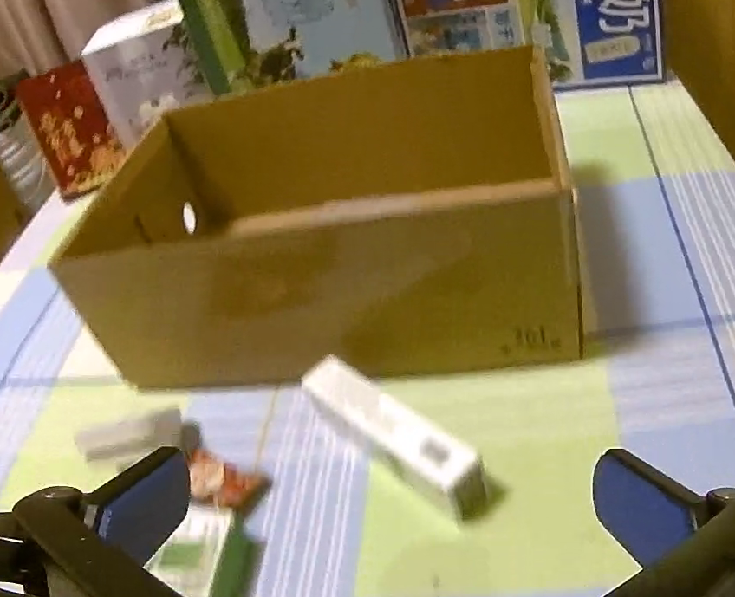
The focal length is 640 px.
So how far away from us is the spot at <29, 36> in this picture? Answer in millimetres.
Approximately 1470 millimetres.
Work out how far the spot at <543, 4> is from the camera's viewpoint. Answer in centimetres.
The depth is 58.9 centimetres.
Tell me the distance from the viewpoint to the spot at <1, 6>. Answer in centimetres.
Around 141.9 centimetres.
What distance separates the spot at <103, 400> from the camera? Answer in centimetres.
47.6 centimetres, roughly.
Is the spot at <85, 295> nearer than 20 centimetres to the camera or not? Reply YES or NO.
NO.
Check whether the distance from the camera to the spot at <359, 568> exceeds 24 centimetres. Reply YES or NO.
YES.
